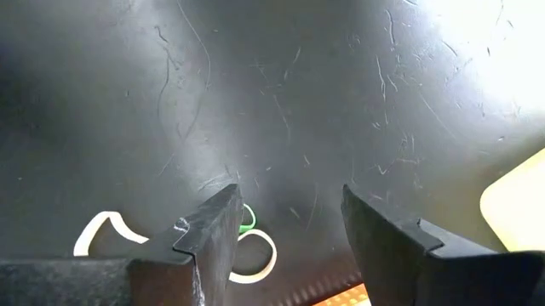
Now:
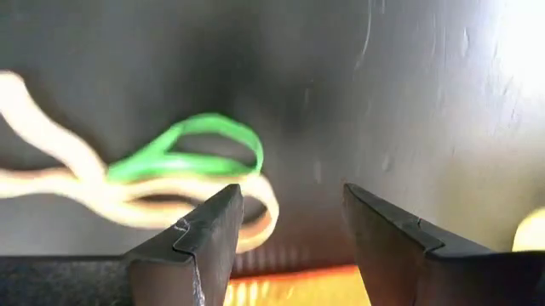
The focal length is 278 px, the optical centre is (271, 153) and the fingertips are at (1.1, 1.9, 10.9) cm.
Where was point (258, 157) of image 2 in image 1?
[253, 218]
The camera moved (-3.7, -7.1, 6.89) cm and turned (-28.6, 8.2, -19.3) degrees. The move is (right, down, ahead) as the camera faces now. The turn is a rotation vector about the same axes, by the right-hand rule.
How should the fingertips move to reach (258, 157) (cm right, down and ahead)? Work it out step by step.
Match in image 1: (253, 218)
Lens distortion: small
Without the rotation = (253, 218) rotated by (28.6, -8.2, 19.3) degrees = (214, 61)
Shift in y = 61 − 157 = -96 px
Pixels from centre = 61 − 153 = -92 px
Depth = (focal length × move down − pixels from centre × move ahead) / shift = (278 × (-7.1) − (-92) × 6.89) / (-96) = (-1973.8 − (-633.88)) / (-96) = -1339.92 / (-96) = 14.0 cm
Right of the camera = (x − centre x) × depth / focal length = (258 − 271) × 14.0 / 278 = -0.7 cm
Down from the camera = (y − centre y) × depth / focal length = (157 − 153) × 14.0 / 278 = 0.2 cm
From the fingertips = (right, down, depth) − fingertips = (-0.7, 0.2, 14.0) − (1.1, 1.9, 10.9) = (-1.8, -1.7, 3.1) cm
Would closing now pinch that exact spot? no
